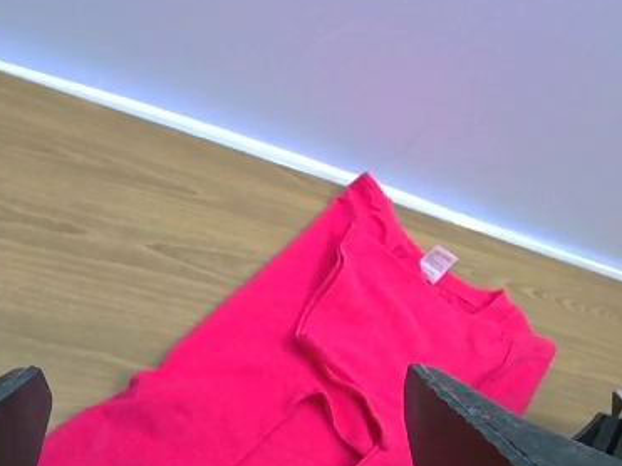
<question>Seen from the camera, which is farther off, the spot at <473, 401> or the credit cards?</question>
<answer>This photo doesn't show any credit cards.</answer>
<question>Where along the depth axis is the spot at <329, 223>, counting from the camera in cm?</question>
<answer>63.2 centimetres</answer>
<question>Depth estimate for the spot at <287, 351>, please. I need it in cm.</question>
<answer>52.1 centimetres</answer>
